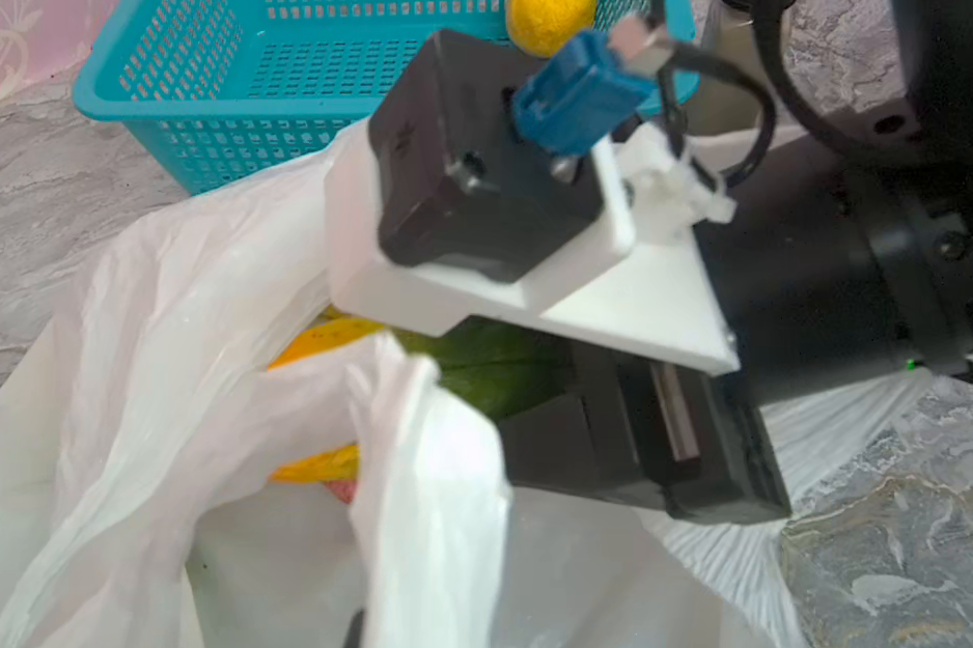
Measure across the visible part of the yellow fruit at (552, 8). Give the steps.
True size ≈ 6.2 cm
Edges: (506, 12), (596, 5)
Apparent size = √((596 − 506)² + (12 − 5)²) = 90 px
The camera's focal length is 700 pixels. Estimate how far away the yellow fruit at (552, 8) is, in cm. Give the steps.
Depth = focal length × true size ÷ apparent size = 700 × 6.2 ÷ 90 = 48.2 cm
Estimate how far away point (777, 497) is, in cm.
16.5
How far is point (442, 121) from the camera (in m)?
0.110
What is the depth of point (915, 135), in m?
0.147
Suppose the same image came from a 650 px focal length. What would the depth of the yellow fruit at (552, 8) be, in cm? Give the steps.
Depth = focal length × true size ÷ apparent size = 650 × 6.2 ÷ 90 = 44.8 cm
